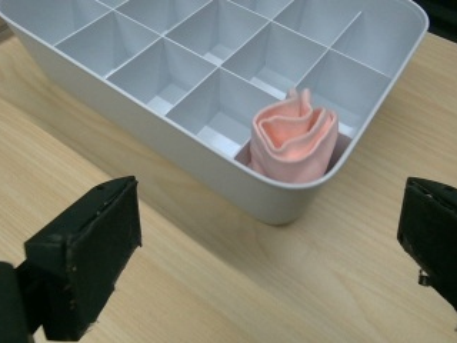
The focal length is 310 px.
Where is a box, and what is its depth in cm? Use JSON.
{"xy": [176, 153], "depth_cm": 23.4}
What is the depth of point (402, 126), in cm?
30.4
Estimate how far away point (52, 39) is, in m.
0.306
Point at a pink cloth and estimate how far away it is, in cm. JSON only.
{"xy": [293, 143], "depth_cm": 18.7}
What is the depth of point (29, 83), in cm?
30.8
